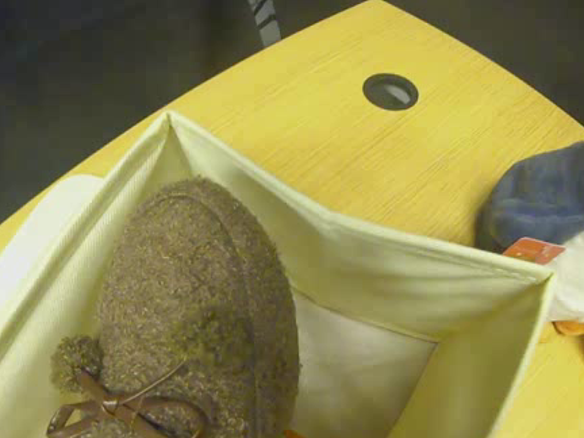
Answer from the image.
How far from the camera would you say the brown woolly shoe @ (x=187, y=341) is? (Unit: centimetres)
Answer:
11.3 centimetres
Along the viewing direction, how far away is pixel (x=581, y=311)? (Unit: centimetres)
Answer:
23.4 centimetres
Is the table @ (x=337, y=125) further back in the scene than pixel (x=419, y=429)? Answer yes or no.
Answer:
yes
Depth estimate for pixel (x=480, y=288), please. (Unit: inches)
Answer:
7.0 inches
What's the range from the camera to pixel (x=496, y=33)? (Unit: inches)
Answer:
18.4 inches
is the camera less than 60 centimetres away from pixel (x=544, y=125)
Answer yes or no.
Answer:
yes
